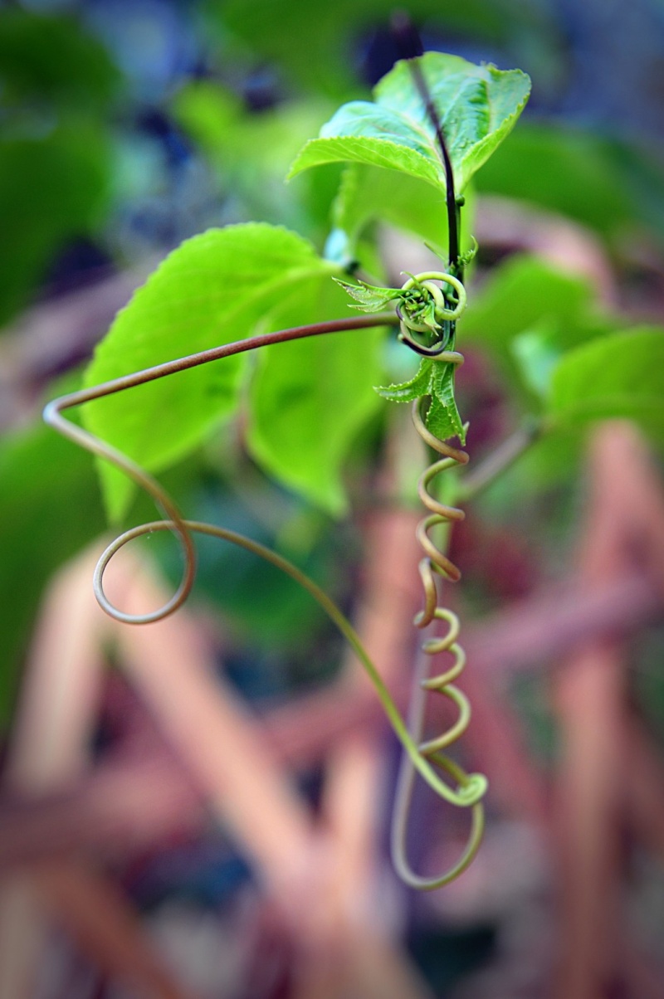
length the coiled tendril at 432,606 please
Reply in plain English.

The longest measurement of the coiled tendril at 432,606 is around 0.103m.

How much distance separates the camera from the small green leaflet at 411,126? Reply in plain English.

The range from the camera to the small green leaflet at 411,126 is 0.187m.

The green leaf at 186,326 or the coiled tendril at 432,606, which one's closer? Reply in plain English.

Of the coiled tendril at 432,606 and the green leaf at 186,326, the shallower in depth is the coiled tendril.

